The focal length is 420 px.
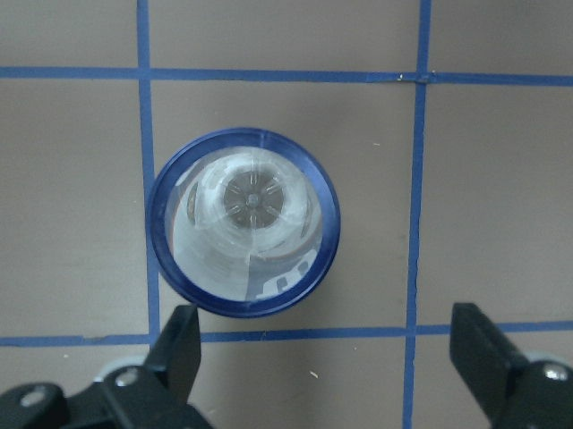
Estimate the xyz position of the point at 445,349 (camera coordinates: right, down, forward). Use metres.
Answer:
(0.147, 0.133, 0.405)

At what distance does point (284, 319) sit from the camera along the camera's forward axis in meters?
0.390

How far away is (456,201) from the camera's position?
39.1 cm

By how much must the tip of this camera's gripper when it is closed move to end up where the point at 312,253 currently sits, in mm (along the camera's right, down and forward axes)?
(-4, -21, 20)

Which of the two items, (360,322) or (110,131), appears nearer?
(110,131)

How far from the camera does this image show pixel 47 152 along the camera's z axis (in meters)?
0.359

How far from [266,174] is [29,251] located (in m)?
0.218

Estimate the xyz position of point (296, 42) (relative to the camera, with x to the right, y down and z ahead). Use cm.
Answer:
(0.2, -14.9, 36.5)

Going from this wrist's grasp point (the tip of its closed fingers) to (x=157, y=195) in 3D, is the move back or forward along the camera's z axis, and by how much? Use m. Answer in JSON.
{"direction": "forward", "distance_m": 0.025}

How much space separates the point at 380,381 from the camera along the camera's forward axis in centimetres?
40.3

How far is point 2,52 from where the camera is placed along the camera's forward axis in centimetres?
34.8

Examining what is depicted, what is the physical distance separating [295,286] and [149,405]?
0.301 feet

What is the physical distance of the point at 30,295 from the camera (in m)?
0.371

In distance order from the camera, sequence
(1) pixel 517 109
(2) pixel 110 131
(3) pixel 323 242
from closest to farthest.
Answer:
(3) pixel 323 242 → (2) pixel 110 131 → (1) pixel 517 109

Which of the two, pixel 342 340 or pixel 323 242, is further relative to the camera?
pixel 342 340

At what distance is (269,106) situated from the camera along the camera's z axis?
369 mm

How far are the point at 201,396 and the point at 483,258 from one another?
29.6cm

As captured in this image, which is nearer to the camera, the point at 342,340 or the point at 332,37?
the point at 332,37

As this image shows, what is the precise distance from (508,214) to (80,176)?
0.392m

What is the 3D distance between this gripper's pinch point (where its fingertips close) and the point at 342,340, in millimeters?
253

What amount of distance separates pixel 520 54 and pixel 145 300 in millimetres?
408

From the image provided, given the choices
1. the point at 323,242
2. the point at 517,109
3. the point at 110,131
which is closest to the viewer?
the point at 323,242

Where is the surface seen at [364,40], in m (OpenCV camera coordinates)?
(0.062, -0.152, 0.369)

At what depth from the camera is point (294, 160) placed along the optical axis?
0.639 feet

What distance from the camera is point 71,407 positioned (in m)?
0.098

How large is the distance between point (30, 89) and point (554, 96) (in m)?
0.466

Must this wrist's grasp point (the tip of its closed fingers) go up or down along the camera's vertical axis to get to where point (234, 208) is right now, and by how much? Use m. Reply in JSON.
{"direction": "up", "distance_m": 0.042}
